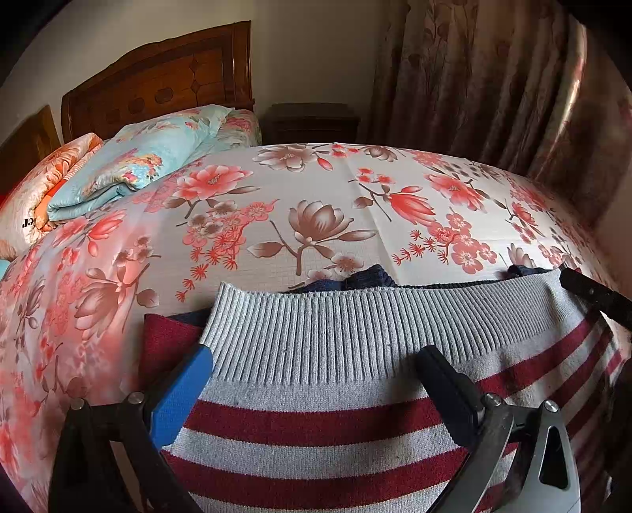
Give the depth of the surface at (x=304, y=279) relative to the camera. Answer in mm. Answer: Close to 162 millimetres.
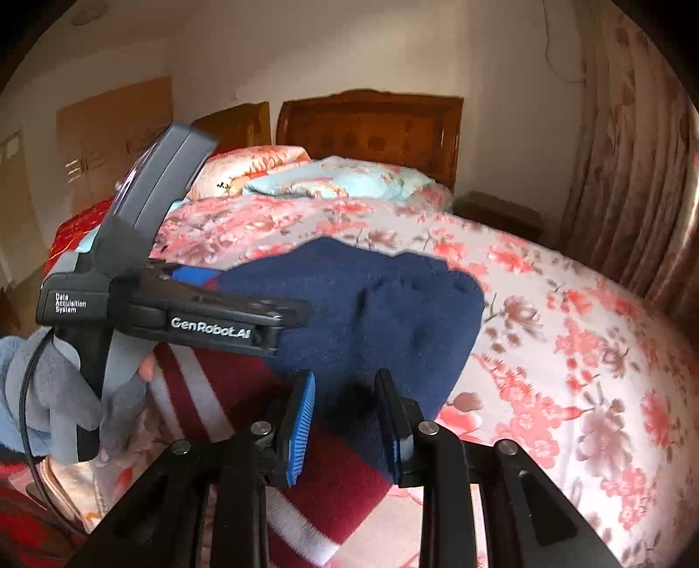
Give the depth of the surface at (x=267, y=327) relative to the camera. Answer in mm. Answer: Close to 118 millimetres.
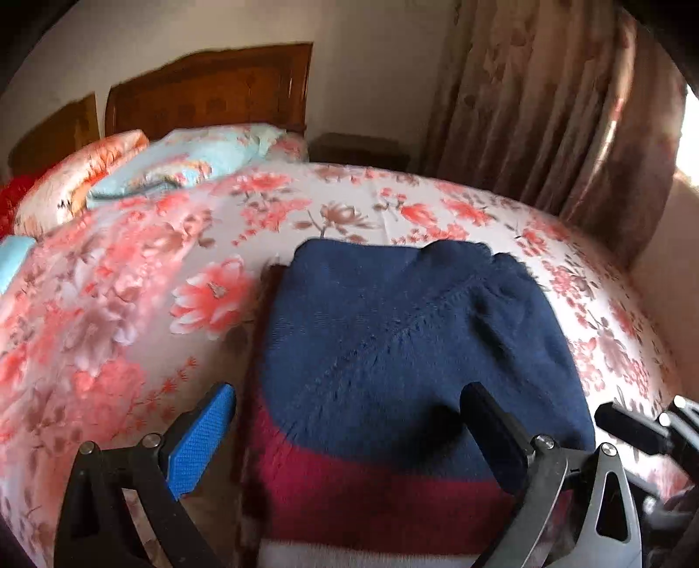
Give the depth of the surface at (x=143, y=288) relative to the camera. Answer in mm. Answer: Close to 185 millimetres.
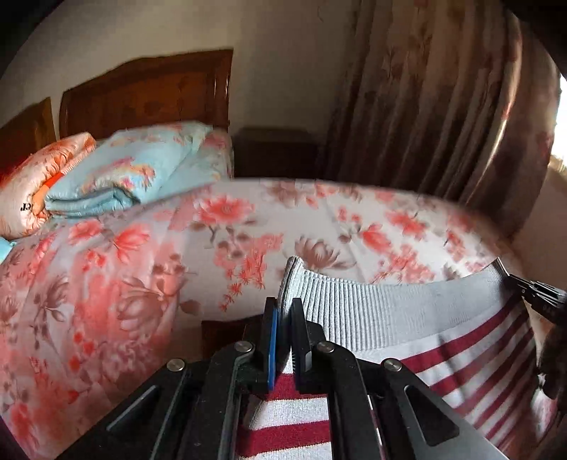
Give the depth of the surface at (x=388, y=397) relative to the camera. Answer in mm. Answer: Close to 53 millimetres.
